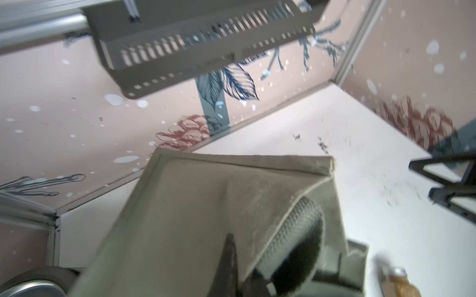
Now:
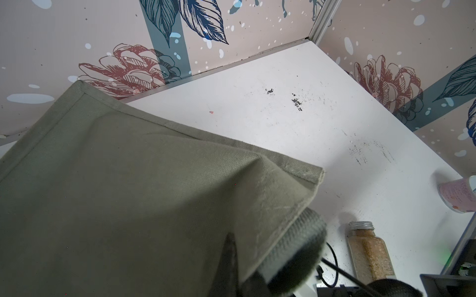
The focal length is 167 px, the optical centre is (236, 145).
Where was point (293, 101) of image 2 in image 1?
[319, 145]
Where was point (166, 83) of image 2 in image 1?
[211, 135]
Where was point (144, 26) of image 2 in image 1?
[199, 103]
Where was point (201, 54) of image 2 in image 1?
[238, 111]
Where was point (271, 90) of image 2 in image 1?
[298, 136]
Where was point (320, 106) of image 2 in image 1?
[346, 148]
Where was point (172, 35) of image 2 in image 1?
[217, 103]
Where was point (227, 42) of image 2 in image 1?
[258, 99]
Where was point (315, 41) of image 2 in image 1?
[338, 82]
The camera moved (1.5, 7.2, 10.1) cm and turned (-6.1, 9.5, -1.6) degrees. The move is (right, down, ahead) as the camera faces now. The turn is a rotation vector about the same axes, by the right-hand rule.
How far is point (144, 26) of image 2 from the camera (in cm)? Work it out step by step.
In image 1: (199, 103)
Lens distortion: small, but non-square pixels can throw off triangulation
Estimated depth: about 38.5 cm
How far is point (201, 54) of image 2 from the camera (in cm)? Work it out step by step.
In image 1: (238, 111)
Lens distortion: small, but non-square pixels can throw off triangulation
Estimated depth: about 51.7 cm
